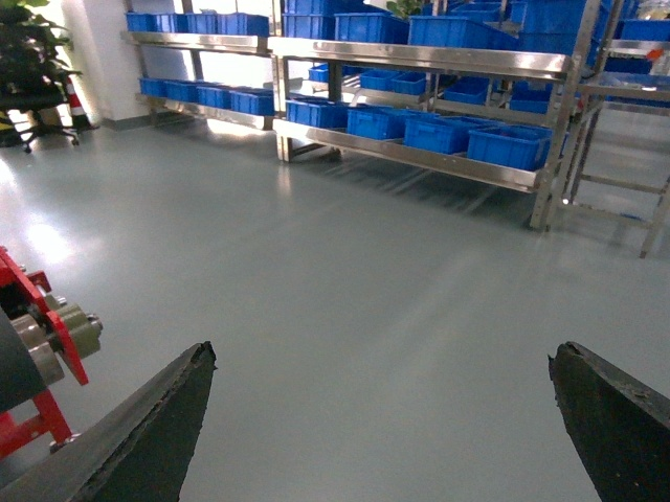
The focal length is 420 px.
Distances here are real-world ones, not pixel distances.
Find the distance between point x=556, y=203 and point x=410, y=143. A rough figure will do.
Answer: 0.9 meters
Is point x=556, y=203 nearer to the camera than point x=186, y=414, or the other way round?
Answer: point x=186, y=414
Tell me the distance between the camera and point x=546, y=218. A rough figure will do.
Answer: 2.4 meters
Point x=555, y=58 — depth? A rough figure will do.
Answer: 1.9 meters
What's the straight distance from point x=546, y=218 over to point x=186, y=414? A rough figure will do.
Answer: 2.6 meters
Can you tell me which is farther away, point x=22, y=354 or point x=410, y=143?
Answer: point x=410, y=143
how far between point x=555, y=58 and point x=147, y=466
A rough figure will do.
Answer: 2.3 meters
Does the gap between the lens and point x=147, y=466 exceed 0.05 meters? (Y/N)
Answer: Y
